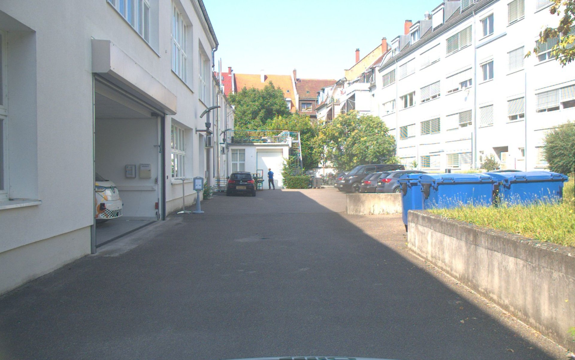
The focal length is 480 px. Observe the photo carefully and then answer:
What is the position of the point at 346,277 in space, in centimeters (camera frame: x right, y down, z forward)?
(79, 139, 701)

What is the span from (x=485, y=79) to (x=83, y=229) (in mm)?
33094

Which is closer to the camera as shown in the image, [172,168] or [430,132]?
[172,168]

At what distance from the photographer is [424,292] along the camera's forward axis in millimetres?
6124

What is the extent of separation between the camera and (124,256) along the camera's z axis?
9.24 meters

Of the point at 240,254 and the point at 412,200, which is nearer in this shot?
the point at 240,254

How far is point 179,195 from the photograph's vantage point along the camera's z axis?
17.3 metres

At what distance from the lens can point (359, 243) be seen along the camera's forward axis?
10.1 metres

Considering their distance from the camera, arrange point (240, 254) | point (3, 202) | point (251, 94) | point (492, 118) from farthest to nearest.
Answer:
1. point (251, 94)
2. point (492, 118)
3. point (240, 254)
4. point (3, 202)

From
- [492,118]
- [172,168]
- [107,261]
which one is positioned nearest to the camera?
[107,261]

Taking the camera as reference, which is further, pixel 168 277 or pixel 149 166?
pixel 149 166

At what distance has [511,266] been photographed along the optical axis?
17.3 ft

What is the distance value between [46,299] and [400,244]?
645cm

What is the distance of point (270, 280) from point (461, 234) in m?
2.74

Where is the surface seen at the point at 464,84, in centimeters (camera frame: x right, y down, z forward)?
(1314, -674, 3694)

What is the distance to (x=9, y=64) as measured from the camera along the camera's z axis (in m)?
6.70

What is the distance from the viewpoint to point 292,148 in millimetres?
55655

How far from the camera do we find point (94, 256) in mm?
8884

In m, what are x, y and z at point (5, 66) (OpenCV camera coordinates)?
(-3.92, -1.44, 6.61)

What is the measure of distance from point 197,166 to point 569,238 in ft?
60.4

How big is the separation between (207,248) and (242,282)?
3.40 metres

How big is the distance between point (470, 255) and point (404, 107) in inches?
1797

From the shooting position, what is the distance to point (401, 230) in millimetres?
11976
